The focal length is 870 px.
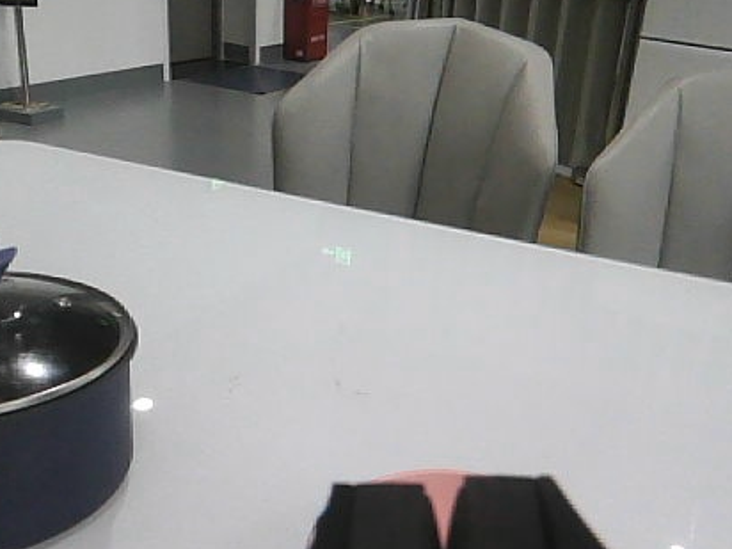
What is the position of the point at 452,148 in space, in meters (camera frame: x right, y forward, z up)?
(0.142, 1.438, 0.207)

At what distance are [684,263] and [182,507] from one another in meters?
0.99

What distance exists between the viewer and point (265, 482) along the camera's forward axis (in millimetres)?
526

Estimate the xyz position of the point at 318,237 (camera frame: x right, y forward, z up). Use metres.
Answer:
(-0.050, 0.938, 0.040)

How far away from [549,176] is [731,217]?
272 millimetres

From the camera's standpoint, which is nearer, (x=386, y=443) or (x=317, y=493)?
(x=317, y=493)

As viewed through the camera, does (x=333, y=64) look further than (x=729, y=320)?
Yes

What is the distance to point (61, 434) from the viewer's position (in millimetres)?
441

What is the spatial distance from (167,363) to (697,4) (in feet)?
8.80

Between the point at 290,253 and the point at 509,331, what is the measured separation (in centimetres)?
25.4

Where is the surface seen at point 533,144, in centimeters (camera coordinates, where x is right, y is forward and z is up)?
(25.2, 130.7, 19.4)

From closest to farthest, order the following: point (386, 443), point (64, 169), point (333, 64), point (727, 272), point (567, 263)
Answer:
point (386, 443) < point (567, 263) < point (64, 169) < point (727, 272) < point (333, 64)

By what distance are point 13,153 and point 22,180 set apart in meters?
0.11

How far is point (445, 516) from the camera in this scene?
43.5 cm

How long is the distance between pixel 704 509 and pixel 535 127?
874 millimetres

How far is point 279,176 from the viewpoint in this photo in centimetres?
146.3

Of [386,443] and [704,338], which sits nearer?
[386,443]

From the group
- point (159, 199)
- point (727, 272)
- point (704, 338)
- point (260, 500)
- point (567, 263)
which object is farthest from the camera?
point (727, 272)

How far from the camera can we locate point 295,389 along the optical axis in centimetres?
63.0

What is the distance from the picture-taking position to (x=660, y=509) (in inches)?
20.59

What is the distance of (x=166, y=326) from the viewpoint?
715 mm

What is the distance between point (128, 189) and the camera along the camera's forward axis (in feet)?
3.41

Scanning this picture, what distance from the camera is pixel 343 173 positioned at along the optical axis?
148.3cm
